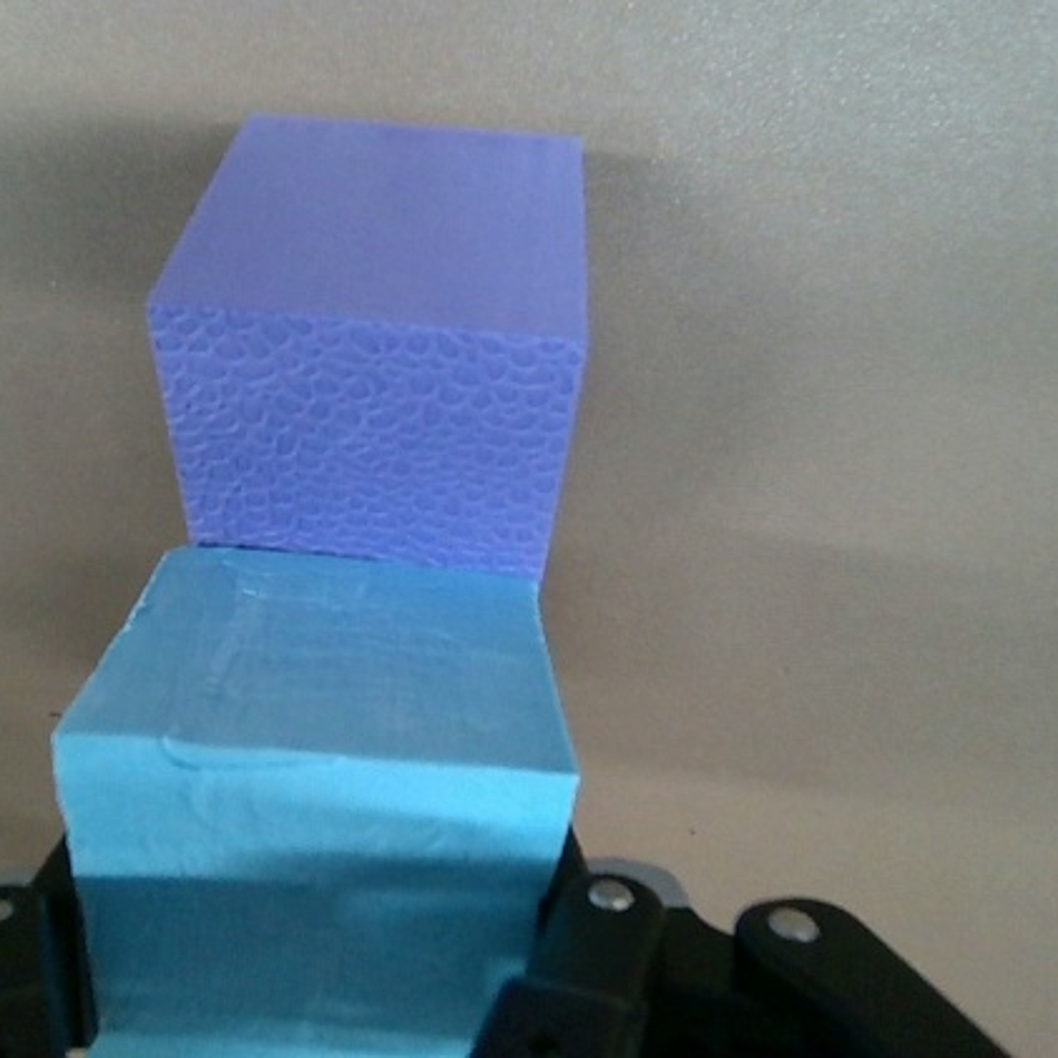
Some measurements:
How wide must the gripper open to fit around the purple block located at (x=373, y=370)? It's about 0.057 m across.
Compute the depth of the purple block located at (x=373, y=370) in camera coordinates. Looks like 0.127 m.
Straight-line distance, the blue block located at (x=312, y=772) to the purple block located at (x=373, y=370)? Looks like 0.051 m.
